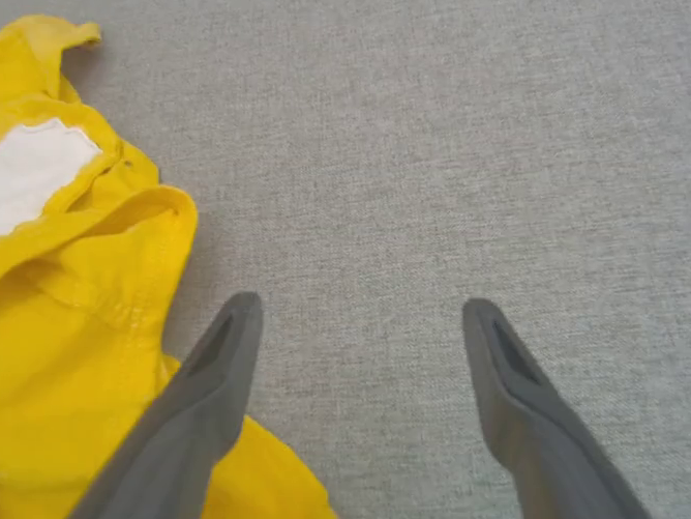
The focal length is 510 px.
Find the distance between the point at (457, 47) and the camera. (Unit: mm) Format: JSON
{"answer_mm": 202}
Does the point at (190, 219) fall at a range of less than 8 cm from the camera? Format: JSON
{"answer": false}
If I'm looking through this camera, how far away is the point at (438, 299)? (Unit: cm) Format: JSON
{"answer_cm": 15.9}
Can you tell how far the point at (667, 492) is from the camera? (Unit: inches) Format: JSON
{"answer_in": 5.1}
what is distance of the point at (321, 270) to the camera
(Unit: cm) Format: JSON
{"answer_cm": 17.1}
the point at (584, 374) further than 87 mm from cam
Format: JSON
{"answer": true}
